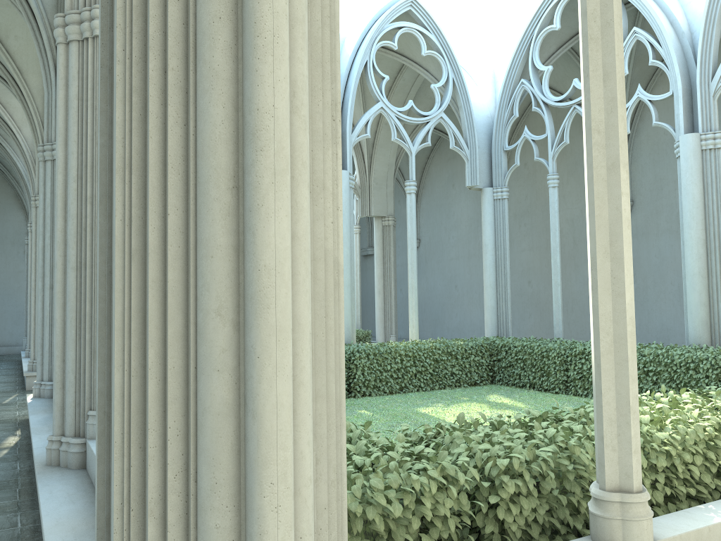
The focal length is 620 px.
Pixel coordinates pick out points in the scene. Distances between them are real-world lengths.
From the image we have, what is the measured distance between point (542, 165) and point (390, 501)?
16698mm

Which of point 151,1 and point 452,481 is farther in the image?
point 452,481

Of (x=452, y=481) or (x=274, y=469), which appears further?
(x=452, y=481)

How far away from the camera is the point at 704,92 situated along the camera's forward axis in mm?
9302

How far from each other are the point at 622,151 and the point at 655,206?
1347cm

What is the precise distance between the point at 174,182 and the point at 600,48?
1972 millimetres

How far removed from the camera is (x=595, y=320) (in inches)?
104

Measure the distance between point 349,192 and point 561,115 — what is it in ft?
28.3

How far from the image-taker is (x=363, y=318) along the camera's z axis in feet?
88.8

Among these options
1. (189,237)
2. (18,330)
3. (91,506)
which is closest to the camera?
(189,237)

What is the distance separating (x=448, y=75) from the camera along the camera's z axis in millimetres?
12927

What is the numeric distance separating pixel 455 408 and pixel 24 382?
34.0 ft

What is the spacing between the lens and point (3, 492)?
5.53 meters

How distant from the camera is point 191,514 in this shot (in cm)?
164

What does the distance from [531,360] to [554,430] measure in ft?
27.3

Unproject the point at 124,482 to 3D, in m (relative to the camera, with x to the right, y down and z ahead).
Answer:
(-0.63, 0.57, 1.67)

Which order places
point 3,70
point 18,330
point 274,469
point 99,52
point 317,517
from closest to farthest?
point 274,469
point 317,517
point 99,52
point 3,70
point 18,330

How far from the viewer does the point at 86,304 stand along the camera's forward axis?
4985mm

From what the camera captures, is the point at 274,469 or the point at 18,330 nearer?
the point at 274,469

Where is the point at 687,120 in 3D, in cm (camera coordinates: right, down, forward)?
(502, -230, 959)

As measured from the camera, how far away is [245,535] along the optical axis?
5.31ft

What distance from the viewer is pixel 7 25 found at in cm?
1216

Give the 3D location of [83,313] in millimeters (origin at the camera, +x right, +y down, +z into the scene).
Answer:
(-2221, 347, 5006)
